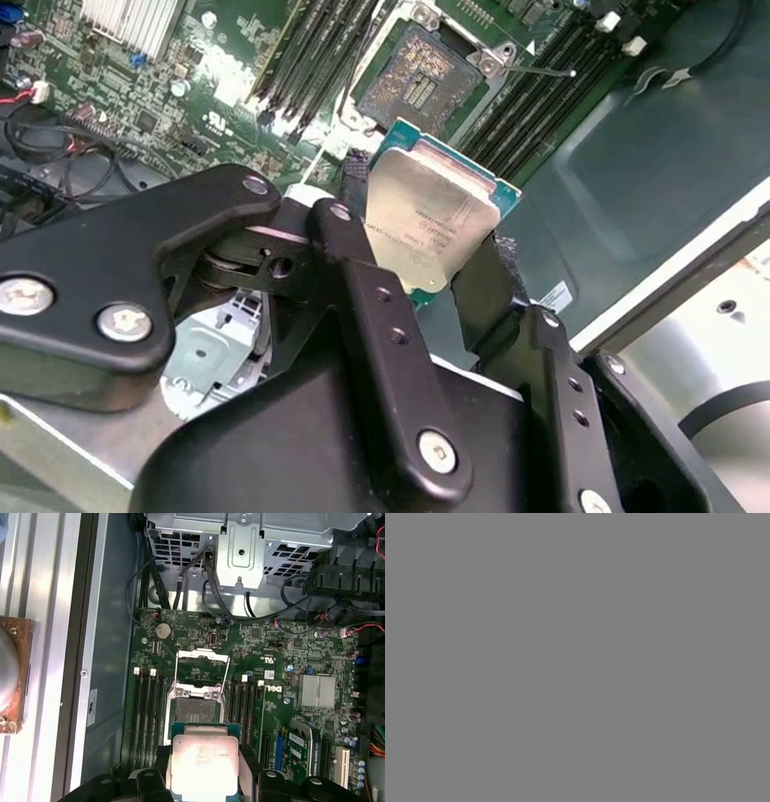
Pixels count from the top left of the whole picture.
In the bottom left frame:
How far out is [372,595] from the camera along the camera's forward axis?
256 millimetres

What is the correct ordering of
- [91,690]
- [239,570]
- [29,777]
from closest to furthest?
[91,690]
[239,570]
[29,777]

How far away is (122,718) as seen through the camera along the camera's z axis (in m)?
0.305

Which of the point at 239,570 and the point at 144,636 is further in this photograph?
the point at 144,636

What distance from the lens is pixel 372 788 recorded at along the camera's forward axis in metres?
0.310

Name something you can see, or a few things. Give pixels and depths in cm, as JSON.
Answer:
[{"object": "open socket", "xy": [194, 714], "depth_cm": 31.0}, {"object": "cpu", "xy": [203, 763], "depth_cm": 14.9}]

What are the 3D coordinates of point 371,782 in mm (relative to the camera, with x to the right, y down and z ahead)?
(237, 161, 310)

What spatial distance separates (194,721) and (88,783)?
216 mm

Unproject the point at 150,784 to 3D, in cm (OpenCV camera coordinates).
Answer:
(-1.7, 5.2, 9.8)

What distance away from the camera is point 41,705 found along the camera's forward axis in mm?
329

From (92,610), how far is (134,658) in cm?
15.2

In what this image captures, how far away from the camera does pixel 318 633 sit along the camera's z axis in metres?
0.322

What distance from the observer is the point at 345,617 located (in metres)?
0.322

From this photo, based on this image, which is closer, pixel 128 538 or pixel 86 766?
pixel 86 766

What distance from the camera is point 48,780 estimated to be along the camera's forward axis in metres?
0.324

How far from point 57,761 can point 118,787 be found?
83 mm

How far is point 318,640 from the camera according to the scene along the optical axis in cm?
32.2

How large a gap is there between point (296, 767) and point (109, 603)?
26.0 cm
